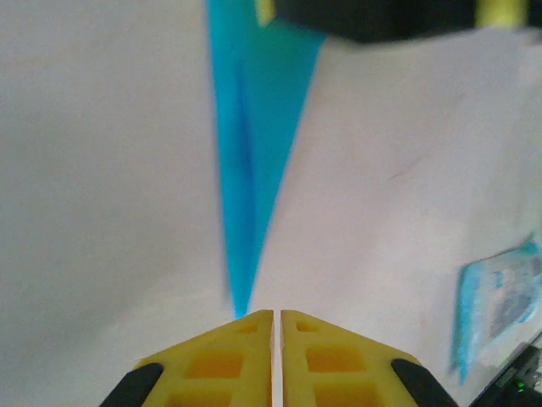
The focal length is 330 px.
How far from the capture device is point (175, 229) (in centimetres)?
10.9

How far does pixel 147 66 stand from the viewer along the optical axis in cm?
9.6

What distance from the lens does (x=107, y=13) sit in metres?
0.088

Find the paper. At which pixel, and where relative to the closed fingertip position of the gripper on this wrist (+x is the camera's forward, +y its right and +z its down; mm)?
(254, 127), offset (28, -8, -62)

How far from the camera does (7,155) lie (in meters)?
0.080

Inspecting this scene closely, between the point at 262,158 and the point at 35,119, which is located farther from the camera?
the point at 262,158

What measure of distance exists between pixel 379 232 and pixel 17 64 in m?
0.163

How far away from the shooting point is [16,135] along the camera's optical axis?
0.265 ft

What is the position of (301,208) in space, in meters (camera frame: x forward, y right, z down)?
(0.142, 0.013, 0.002)

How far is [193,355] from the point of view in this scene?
0.218ft

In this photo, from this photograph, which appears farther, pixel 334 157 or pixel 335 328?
pixel 334 157

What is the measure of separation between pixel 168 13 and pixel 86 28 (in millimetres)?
24

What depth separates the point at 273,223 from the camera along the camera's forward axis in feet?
0.439

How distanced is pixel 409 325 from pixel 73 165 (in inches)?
8.26

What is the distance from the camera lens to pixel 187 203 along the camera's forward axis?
0.110 m

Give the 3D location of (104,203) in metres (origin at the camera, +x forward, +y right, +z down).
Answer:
(0.095, -0.048, 0.000)

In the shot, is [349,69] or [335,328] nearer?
[335,328]

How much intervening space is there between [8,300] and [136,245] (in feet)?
0.111
